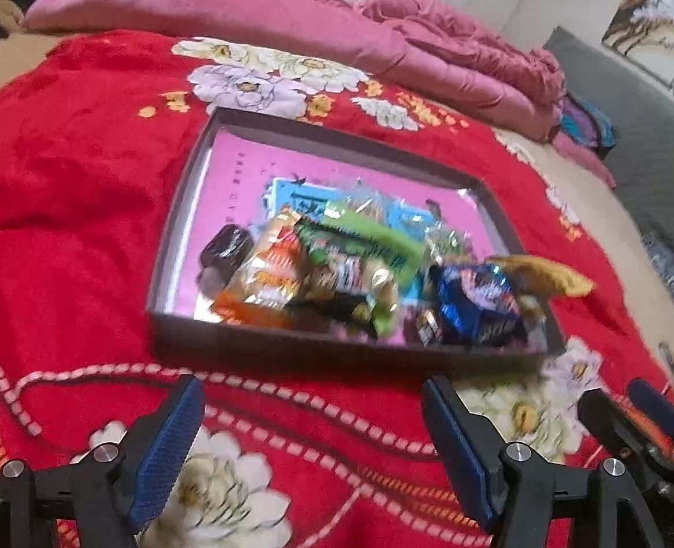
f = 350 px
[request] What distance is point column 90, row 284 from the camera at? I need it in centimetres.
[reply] Depth: 16.6 cm.
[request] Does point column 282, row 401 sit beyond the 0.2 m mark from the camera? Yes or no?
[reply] no
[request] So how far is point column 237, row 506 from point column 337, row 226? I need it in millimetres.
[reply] I get 170 mm.
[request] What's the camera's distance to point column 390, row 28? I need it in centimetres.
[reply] It's 65.7 cm away.
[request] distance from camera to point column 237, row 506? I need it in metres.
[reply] The depth is 0.129 m.
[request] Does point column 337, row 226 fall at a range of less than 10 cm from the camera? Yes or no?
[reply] no
